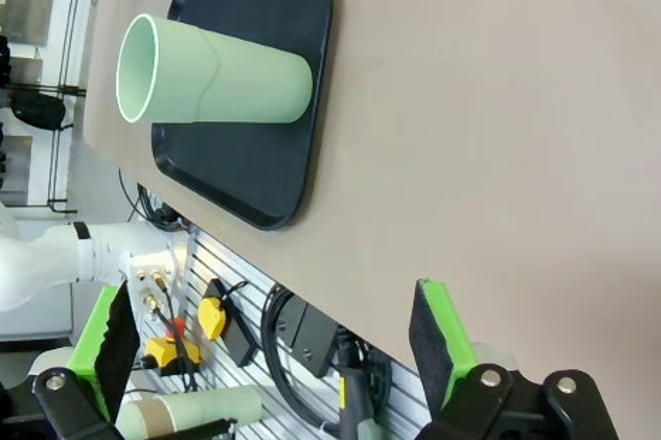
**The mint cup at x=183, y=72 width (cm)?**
7.2 cm

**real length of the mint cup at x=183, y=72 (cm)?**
17.0 cm

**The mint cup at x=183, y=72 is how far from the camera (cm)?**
37.7 cm

